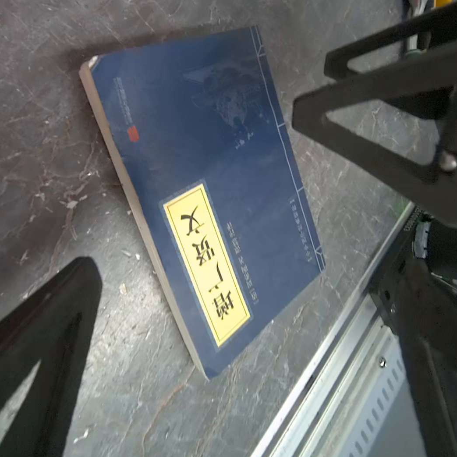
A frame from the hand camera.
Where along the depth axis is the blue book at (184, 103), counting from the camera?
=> Roughly 17.6 cm.
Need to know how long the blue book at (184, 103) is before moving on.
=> About 18.3 cm.
